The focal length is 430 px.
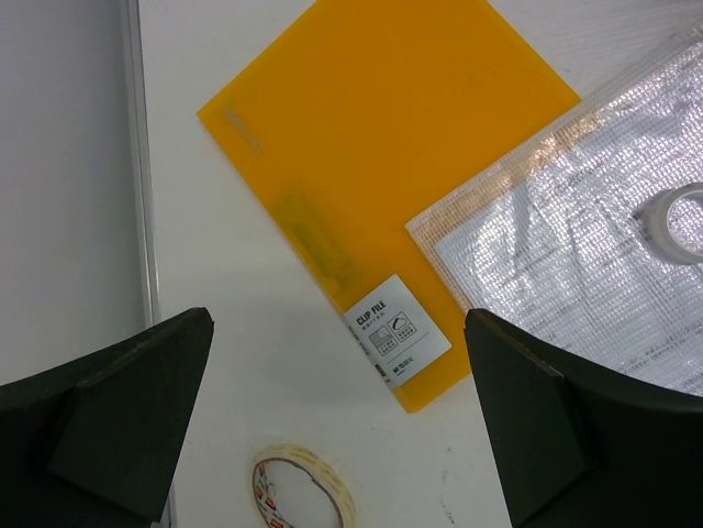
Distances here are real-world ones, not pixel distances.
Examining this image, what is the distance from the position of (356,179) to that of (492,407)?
257 mm

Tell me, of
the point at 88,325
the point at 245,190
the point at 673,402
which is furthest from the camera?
the point at 88,325

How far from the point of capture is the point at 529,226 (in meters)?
0.310

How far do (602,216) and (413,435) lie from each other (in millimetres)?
214

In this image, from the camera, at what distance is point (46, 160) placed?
16.70 inches

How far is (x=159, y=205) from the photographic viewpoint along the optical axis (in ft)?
1.360

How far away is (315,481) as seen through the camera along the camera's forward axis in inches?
14.23

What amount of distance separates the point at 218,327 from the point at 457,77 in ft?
0.963

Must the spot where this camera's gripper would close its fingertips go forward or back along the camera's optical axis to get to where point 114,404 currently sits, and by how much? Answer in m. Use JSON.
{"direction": "back", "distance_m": 0.058}

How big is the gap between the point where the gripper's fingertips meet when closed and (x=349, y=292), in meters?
0.202

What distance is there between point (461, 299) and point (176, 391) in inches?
9.48

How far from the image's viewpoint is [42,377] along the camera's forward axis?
0.284 feet

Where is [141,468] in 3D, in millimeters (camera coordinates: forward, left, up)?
(102, 51, -48)

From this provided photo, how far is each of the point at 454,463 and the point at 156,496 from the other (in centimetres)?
27.1

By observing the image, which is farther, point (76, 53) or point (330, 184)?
point (76, 53)

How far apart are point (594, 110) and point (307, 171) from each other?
8.69 inches

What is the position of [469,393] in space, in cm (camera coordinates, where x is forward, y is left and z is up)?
(32.7, -8.8, -9.4)

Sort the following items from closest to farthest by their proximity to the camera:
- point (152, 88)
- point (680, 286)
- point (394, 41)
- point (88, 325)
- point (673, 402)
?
point (673, 402), point (680, 286), point (394, 41), point (152, 88), point (88, 325)

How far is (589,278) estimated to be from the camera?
0.980 ft

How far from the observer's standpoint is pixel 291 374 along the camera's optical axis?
0.372 meters

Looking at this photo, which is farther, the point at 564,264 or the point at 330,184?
the point at 330,184

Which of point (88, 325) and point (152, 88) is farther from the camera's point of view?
point (88, 325)

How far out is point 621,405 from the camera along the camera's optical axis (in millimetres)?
64

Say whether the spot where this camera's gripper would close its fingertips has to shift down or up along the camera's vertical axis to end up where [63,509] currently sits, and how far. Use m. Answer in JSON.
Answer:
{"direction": "down", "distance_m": 0.027}

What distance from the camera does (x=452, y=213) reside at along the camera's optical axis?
0.325 metres

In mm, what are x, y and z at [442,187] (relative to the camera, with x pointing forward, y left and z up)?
(330, -67, 63)

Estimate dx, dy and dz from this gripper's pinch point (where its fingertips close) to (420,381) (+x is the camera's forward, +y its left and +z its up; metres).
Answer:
(0.186, -0.057, -0.071)
